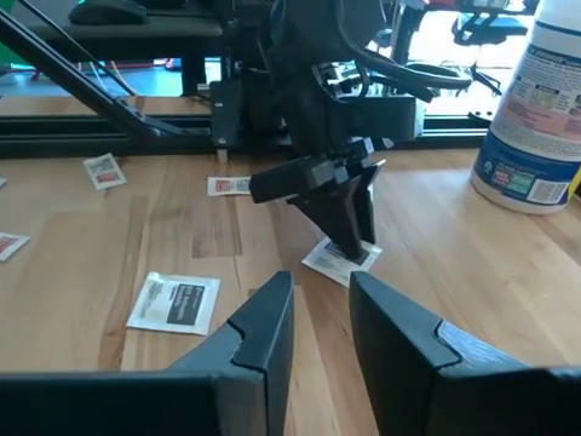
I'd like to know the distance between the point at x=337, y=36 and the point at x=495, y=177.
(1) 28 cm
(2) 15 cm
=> 1
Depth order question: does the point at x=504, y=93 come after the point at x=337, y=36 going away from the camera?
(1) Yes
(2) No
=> 1
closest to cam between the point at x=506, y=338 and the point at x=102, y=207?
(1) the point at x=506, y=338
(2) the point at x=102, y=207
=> 1
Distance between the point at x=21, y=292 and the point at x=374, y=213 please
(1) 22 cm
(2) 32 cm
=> 2
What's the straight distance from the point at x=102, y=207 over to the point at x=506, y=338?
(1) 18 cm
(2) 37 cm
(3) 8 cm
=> 2
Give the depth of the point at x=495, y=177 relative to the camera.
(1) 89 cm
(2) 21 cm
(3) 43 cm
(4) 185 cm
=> 3
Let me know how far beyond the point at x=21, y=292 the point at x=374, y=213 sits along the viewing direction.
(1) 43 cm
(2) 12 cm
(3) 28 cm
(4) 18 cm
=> 2
